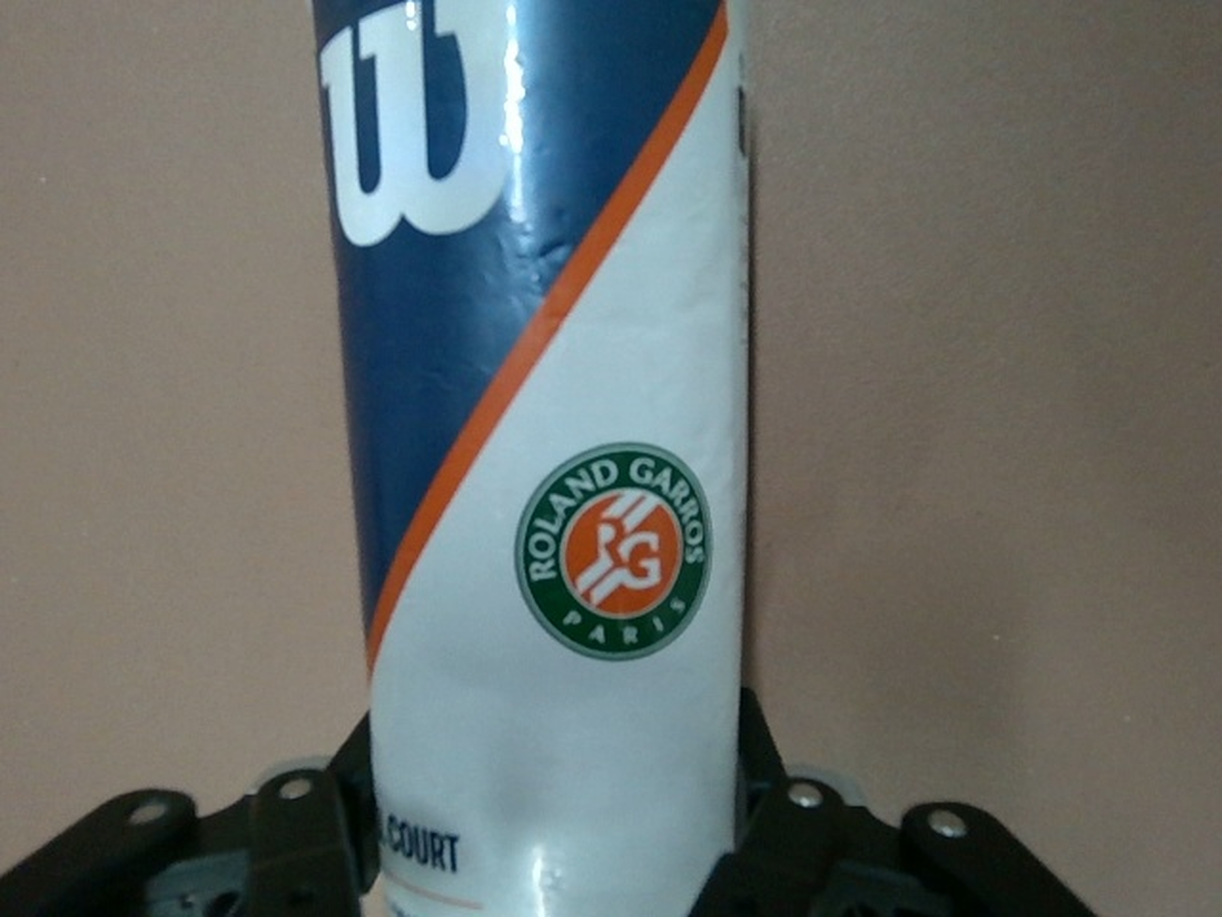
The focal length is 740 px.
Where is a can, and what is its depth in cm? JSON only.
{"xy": [537, 157], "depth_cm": 9.4}
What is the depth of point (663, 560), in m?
0.106
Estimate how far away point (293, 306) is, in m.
0.176
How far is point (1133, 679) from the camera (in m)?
0.170
